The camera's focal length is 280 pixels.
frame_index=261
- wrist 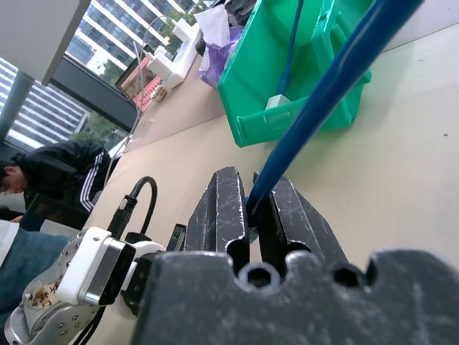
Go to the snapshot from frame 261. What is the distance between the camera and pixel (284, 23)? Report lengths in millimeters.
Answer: 339
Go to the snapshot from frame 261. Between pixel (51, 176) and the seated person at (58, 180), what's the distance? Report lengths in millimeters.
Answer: 33
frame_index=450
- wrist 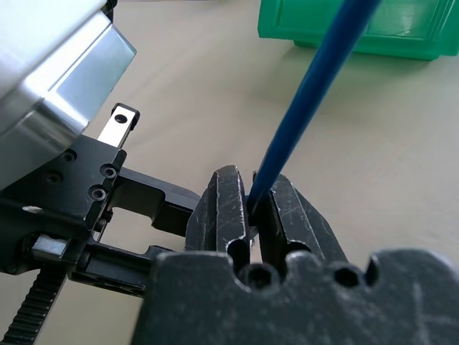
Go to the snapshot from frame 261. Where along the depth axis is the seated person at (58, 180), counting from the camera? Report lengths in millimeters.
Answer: 1159
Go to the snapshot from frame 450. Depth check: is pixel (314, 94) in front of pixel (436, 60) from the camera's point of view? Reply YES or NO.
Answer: YES
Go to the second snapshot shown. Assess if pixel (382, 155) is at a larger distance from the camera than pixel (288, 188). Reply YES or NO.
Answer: YES
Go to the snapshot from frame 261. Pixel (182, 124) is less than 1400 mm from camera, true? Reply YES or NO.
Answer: YES
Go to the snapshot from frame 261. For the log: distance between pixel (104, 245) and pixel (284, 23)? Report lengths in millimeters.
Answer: 312
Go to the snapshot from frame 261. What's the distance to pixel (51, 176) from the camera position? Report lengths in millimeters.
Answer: 1160
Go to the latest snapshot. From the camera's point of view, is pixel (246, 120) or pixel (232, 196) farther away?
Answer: pixel (246, 120)
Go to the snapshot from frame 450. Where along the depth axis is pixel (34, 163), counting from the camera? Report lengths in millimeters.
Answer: 70
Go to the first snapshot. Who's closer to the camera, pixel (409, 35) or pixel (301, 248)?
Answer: pixel (301, 248)
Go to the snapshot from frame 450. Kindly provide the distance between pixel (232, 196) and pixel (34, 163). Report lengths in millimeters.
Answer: 52
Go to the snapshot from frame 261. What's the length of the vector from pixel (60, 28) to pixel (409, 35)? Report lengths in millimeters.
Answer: 971
